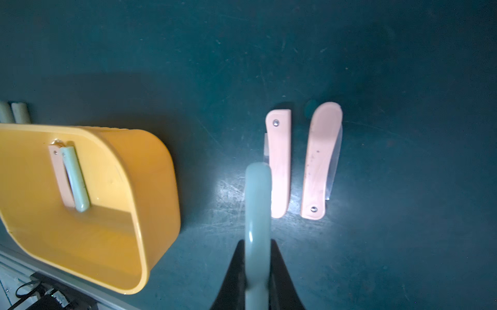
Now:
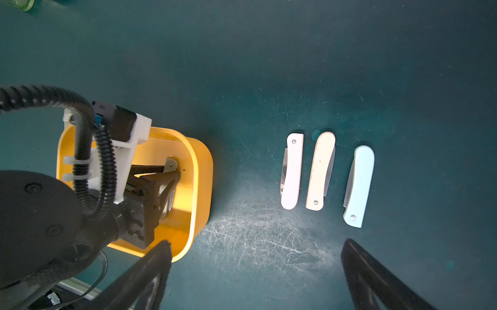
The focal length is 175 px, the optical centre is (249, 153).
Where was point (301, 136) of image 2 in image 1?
[287, 112]
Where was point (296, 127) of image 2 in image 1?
[279, 98]
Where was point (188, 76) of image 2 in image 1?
[117, 36]
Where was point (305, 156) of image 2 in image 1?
[296, 143]
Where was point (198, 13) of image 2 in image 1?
out of view
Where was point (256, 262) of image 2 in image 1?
hidden
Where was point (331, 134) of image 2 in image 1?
[336, 105]
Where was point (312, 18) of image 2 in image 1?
out of view
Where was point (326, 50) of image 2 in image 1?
out of view
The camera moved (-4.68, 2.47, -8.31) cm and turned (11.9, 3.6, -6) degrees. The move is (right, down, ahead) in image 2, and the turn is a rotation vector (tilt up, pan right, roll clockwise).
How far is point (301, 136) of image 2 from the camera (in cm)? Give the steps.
Same point in image 1: (287, 112)
Lens distortion: small
Without the rotation = (287, 112) rotated by (-11.9, -3.6, 6) degrees = (277, 153)
Parallax in x = 277 - 301 = -24 px
Pixels from centre = 277 - 249 = 28 px
Depth = (focal length × move right - pixels from centre × move ahead) / parallax = (175 × (-4.68) - 28 × (-8.31)) / (-24) = (-819 - (-232.68)) / (-24) = -586.32 / (-24) = 24.4 cm
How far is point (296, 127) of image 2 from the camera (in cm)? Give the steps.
Same point in image 1: (279, 98)
Lens distortion: small
Without the rotation = (279, 98) rotated by (-11.9, -3.6, 6) degrees = (270, 139)
Parallax in x = 270 - 296 = -26 px
Pixels from centre = 270 - 249 = 21 px
Depth = (focal length × move right - pixels from centre × move ahead) / parallax = (175 × (-4.68) - 21 × (-8.31)) / (-26) = (-819 - (-174.51)) / (-26) = -644.49 / (-26) = 24.8 cm
